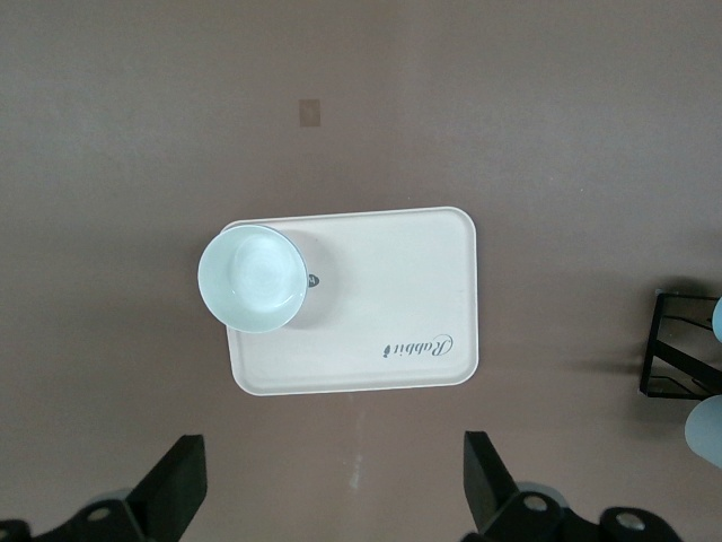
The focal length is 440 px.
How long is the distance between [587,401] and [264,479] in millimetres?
435

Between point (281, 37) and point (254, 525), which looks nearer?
point (281, 37)

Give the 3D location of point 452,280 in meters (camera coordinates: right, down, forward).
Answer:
(0.107, 0.006, 0.530)

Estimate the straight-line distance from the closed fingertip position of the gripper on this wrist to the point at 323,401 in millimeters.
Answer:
413

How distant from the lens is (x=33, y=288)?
0.544 meters

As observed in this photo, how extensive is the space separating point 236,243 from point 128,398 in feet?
0.862

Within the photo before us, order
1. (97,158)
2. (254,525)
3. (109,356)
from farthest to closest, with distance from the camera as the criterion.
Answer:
(254,525) → (109,356) → (97,158)

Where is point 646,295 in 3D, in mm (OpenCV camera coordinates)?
(345, 24, 530)

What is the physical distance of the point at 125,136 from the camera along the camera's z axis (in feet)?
1.669

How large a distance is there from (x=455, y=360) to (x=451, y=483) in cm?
17.4

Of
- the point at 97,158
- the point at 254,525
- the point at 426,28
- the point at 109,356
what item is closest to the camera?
the point at 426,28

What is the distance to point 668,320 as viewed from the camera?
53.5 centimetres

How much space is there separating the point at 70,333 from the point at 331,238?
0.357m

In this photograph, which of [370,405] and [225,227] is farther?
[370,405]

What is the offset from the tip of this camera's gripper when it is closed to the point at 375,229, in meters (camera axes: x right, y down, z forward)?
(0.023, -0.117, 0.357)

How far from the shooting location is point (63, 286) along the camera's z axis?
543 mm

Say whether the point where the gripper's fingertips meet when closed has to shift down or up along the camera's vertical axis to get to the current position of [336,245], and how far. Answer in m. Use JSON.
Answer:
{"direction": "up", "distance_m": 0.099}

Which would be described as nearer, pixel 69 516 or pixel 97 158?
pixel 97 158

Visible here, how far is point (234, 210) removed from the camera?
522mm

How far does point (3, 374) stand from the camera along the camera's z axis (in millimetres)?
566

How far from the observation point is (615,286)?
529 mm

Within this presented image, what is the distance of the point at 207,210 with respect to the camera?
1.714 ft

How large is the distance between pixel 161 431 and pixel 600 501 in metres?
0.593

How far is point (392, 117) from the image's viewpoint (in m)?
0.499

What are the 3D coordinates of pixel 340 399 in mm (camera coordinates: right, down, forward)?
(-31, 158, 562)

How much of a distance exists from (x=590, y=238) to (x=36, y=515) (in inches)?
32.16

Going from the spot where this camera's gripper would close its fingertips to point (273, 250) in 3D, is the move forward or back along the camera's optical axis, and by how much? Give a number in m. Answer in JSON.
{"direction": "forward", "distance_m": 0.349}
